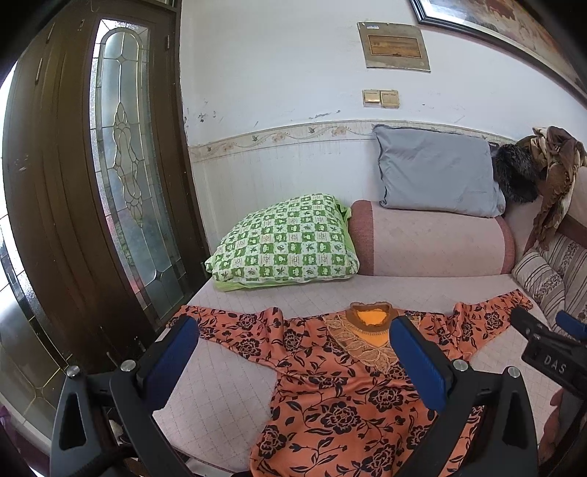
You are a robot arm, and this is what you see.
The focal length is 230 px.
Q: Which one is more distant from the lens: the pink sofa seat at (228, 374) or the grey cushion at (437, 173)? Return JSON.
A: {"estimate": "grey cushion"}
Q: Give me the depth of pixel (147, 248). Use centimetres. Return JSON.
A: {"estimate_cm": 88.0}
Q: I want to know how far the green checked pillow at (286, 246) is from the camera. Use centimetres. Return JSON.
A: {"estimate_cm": 79.5}
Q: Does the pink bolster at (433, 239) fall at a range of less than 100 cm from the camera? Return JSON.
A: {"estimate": true}
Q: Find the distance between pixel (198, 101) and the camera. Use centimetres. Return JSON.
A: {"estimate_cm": 106.5}
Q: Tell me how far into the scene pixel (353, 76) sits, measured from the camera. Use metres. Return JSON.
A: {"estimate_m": 0.823}
